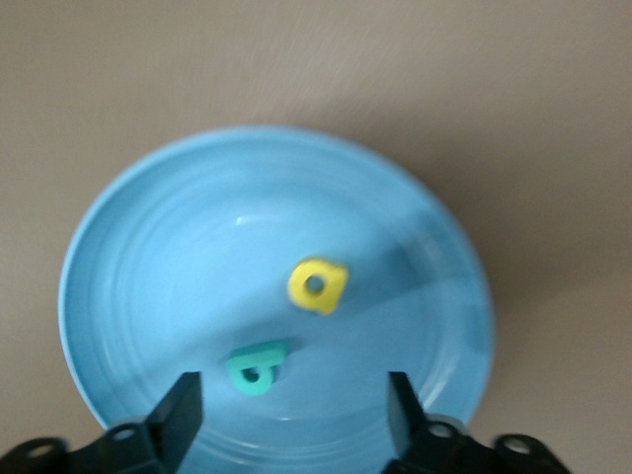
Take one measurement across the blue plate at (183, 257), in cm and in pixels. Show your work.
Actual span ≈ 19.1 cm
Edge pixels: (59, 300), (489, 300)
Span in pixels = 489 − 59 = 430 px
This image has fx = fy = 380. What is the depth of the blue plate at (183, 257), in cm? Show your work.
Depth = focal length × actual span / span in pixels = 380 × 19.1 / 430 = 16.9 cm
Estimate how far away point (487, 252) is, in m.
0.183
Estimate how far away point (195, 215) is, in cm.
17.5
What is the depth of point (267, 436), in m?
0.209
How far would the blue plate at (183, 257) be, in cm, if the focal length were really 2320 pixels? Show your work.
Depth = focal length × actual span / span in pixels = 2320 × 19.1 / 430 = 103.1 cm
